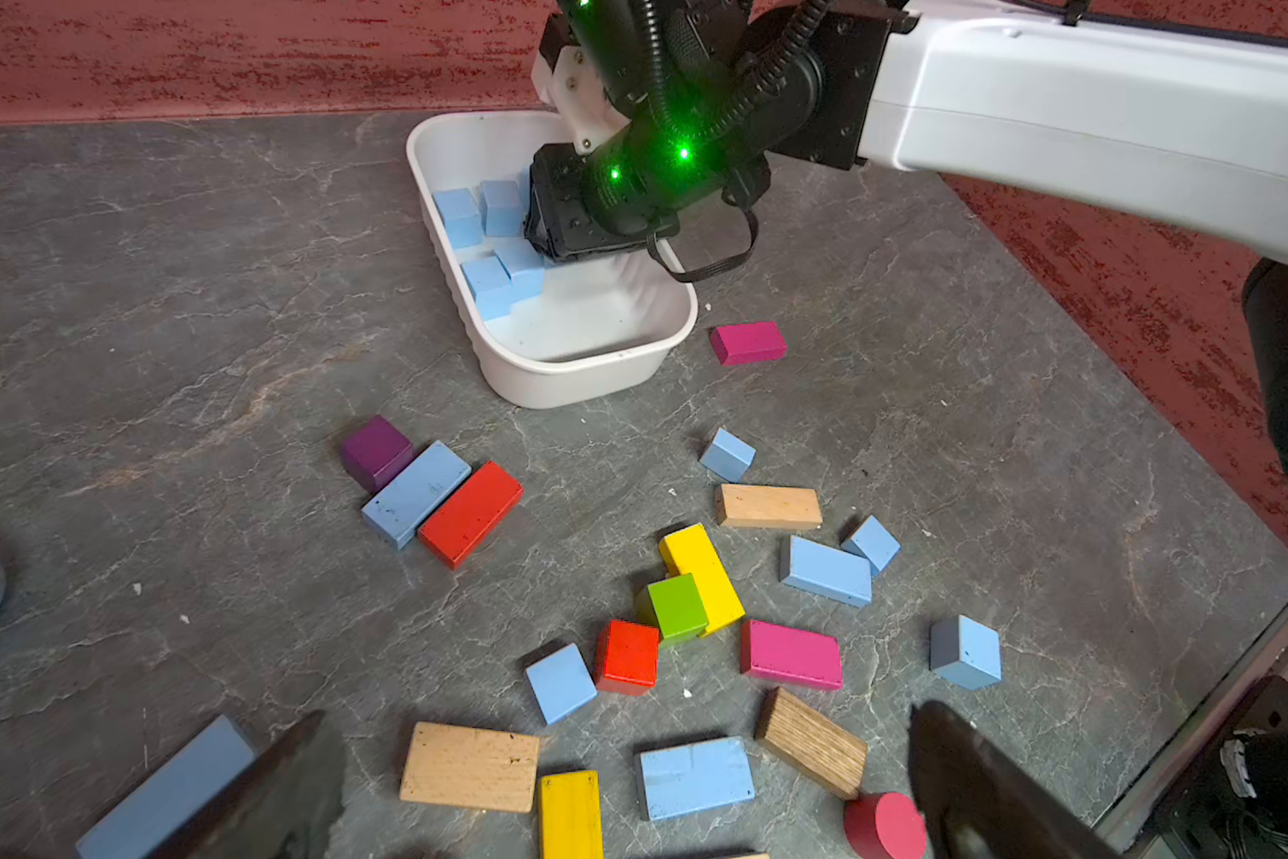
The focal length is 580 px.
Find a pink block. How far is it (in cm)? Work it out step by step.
Location: (789, 656)
Edges: (742, 646), (841, 666)
Apparent size = √((841 - 742)² + (666 - 646)²) = 101 px
Physical size ≈ 6.4 cm
Depth = focal length · physical size / apparent size = 580 · 6.4 / 101 = 36.8 cm
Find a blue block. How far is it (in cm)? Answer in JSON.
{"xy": [408, 500], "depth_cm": 34.0}
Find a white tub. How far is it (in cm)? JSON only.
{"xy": [590, 333], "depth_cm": 46.0}
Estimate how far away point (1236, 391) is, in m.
0.591
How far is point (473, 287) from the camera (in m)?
0.414
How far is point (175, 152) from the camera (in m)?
0.449
